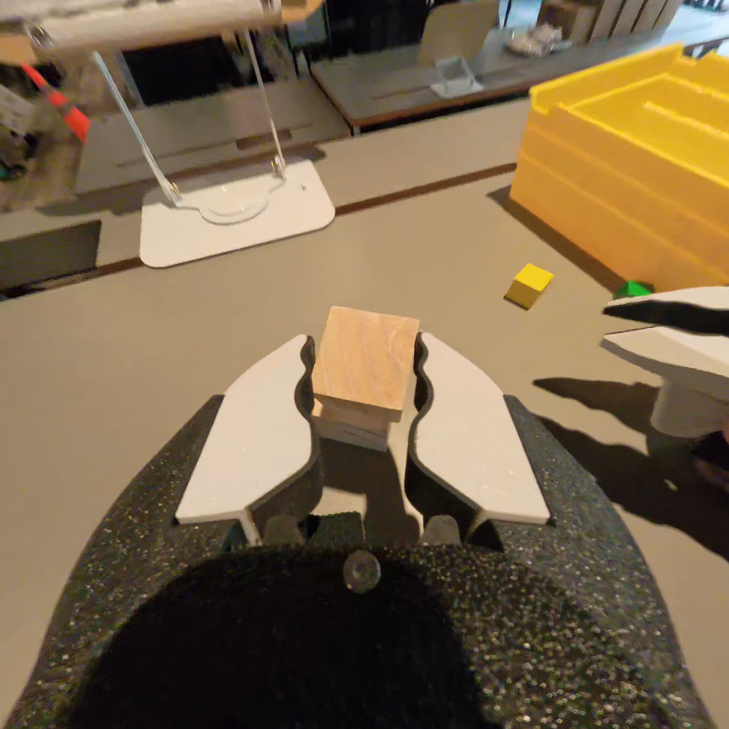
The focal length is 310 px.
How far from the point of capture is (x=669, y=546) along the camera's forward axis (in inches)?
7.43

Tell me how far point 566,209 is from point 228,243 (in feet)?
1.198

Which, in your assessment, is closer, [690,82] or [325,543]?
[325,543]

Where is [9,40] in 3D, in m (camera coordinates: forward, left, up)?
(0.258, 0.300, 0.274)

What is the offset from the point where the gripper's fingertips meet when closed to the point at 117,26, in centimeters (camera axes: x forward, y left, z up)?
(11.7, 21.1, 27.8)

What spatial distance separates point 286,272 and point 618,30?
274.4 centimetres

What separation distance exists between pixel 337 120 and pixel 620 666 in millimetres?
1905

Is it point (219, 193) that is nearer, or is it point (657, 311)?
point (657, 311)

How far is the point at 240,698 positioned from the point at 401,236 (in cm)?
36.5

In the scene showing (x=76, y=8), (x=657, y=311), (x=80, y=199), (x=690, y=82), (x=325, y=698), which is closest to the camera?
(x=325, y=698)

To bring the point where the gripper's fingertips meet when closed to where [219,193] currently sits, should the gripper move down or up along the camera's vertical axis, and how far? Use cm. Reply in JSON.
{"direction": "up", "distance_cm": 20.7}

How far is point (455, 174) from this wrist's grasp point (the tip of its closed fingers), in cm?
37.4

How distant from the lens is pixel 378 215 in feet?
1.205

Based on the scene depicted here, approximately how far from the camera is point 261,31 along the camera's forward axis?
2.799m

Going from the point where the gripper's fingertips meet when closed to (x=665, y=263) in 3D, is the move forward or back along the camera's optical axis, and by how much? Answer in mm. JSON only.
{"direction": "forward", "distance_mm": 116}

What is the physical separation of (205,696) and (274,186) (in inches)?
18.09

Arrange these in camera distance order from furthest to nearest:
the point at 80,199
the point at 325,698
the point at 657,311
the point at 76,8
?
the point at 80,199 > the point at 76,8 > the point at 657,311 > the point at 325,698

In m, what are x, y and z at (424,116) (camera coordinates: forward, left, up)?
(1.509, -0.297, 1.223)

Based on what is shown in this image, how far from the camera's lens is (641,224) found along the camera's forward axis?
10.29 inches

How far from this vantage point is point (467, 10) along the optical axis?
51.49 inches

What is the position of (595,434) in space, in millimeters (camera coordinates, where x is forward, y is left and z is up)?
(225, -170, -52)

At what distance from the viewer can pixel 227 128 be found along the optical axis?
1488mm

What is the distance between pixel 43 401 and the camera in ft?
0.846

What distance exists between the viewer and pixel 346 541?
0.648ft

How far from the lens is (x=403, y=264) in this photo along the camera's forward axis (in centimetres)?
32.3

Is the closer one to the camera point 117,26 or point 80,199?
point 117,26

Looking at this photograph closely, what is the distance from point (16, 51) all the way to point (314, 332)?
349 millimetres
